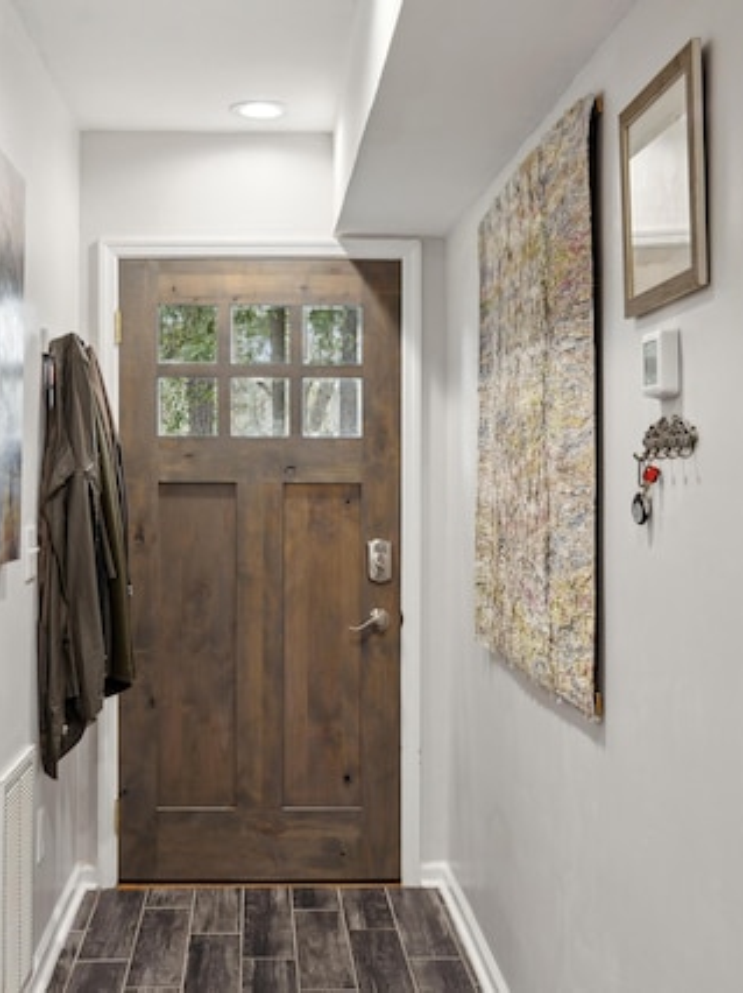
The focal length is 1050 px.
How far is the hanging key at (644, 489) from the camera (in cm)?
169.9
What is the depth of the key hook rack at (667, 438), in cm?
158.5
